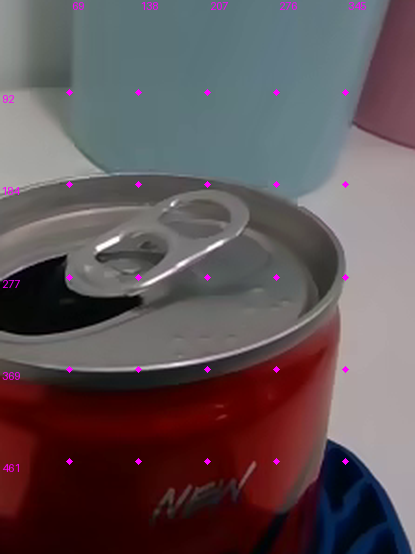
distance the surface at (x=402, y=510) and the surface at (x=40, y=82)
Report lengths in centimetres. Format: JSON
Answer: {"result_cm": 30.9}
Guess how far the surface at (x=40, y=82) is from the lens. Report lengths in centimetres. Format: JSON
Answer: {"result_cm": 42.0}
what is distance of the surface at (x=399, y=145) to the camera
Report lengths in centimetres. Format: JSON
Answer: {"result_cm": 42.4}
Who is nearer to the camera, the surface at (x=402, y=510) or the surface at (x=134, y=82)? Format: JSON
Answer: {"result": "surface at (x=402, y=510)"}
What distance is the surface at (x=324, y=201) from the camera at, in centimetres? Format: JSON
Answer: {"result_cm": 36.5}
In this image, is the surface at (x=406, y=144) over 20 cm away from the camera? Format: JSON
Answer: {"result": true}
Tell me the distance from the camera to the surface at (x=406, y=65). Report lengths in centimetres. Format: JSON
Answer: {"result_cm": 39.4}
